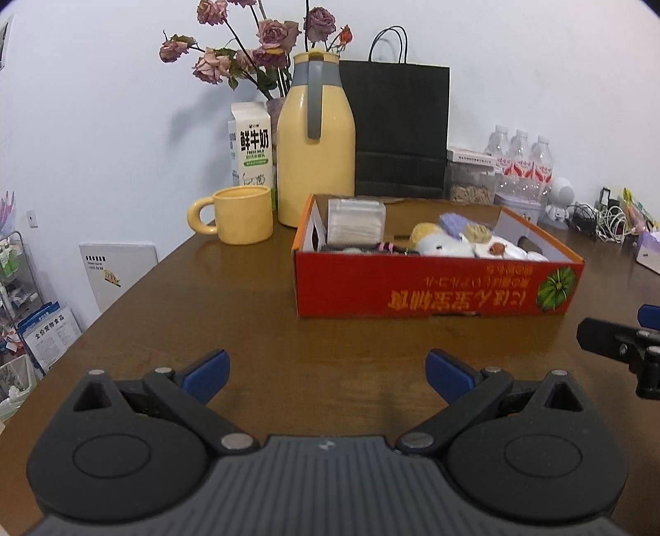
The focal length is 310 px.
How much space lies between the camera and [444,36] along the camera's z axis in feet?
1.726

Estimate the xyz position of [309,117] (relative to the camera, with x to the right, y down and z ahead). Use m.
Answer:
(-0.027, -0.233, 0.413)

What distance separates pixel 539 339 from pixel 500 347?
0.182 ft

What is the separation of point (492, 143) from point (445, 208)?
34.2cm

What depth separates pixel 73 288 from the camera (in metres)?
1.028

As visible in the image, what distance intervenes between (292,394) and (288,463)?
16.9 cm

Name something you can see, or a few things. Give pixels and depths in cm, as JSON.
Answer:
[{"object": "red cardboard box", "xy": [432, 290], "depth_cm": 27.6}]

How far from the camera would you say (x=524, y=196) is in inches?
24.47

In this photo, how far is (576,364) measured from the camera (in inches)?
8.57

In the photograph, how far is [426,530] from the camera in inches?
1.35

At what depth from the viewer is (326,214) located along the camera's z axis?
46.9 centimetres

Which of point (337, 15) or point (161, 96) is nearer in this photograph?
point (337, 15)

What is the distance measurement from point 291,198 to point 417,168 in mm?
273

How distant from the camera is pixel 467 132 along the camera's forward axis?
63.3 cm

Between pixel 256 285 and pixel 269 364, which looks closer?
pixel 269 364

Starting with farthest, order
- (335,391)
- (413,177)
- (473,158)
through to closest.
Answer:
(413,177), (473,158), (335,391)

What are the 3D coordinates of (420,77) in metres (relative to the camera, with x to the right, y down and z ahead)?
(0.184, -0.392, 0.500)

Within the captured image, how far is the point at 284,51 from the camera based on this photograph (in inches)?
17.38
